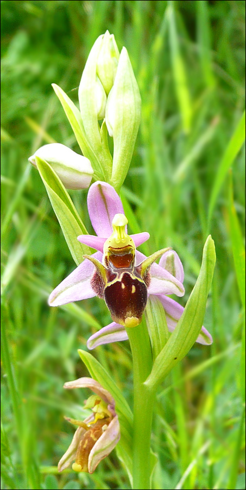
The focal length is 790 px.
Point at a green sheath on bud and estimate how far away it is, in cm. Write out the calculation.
Position in the image: (123, 118)
Opposite edges: (118, 190), (126, 49)
Span in the image = sqrt((126 - 118)**2 + (190 - 49)**2) = 141 px
Real span ~ 2.3 cm
Distance = focal length * real span / span in the image = 790 * 2.3 / 141 = 12.9 cm
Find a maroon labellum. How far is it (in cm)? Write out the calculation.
Position in the image: (123, 276)
Opposite edges: (116, 215), (127, 326)
Span in the image = sqrt((127 - 116)**2 + (326 - 215)**2) = 112 px
Real span ~ 1.7 cm
Distance = focal length * real span / span in the image = 790 * 1.7 / 112 = 12.0 cm
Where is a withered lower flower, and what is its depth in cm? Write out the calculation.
Position in the image: (92, 430)
Opposite edges: (84, 470), (100, 385)
Span in the image = sqrt((100 - 84)**2 + (470 - 385)**2) = 86 px
Real span ~ 1.4 cm
Distance = focal length * real span / span in the image = 790 * 1.4 / 86 = 12.9 cm
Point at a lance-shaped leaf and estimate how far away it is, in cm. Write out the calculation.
Position in the image: (186, 321)
Opposite edges: (153, 387), (213, 242)
Span in the image = sqrt((213 - 153)**2 + (387 - 242)**2) = 157 px
Real span ~ 2.5 cm
Distance = focal length * real span / span in the image = 790 * 2.5 / 157 = 12.6 cm
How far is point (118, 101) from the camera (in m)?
0.131
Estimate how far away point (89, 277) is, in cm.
12.5
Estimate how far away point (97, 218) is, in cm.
13.2
